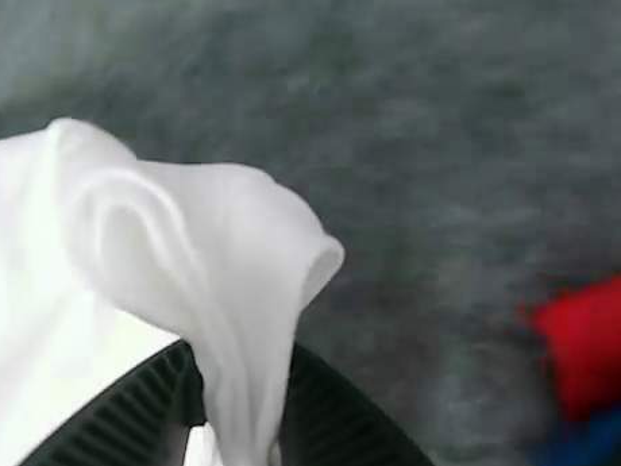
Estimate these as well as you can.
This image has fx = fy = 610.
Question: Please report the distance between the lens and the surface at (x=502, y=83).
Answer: 0.188 m

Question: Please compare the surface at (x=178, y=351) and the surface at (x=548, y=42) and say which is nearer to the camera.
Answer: the surface at (x=178, y=351)

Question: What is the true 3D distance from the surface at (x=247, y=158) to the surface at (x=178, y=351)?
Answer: 0.088 m

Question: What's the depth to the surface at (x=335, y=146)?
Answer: 0.191 m

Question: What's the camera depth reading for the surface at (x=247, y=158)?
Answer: 0.193 m

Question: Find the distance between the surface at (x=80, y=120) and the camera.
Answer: 0.194 m

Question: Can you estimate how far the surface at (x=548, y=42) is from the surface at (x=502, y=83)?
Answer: 0.017 m

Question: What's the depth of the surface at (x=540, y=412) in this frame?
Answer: 0.193 m

